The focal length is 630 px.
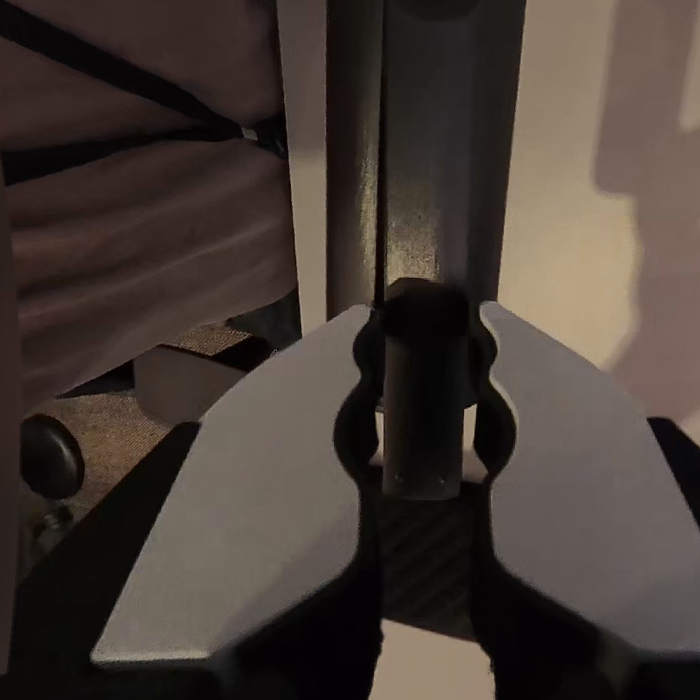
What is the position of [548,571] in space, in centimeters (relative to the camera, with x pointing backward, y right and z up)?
(-7.0, 2.3, -2.5)

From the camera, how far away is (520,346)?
109mm

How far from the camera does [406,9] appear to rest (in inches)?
4.93

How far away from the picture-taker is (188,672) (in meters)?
0.065

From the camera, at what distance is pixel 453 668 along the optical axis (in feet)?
1.669

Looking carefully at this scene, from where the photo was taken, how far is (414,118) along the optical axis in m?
0.131

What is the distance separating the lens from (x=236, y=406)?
0.102 metres

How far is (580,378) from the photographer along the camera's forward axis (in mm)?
100

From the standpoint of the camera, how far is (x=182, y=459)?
9.3cm

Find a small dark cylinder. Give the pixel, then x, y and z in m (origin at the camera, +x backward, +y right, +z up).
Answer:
(421, 417), at (-0.146, 0.018, -0.016)

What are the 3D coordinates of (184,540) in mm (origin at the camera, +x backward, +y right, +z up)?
(-79, -19, -23)
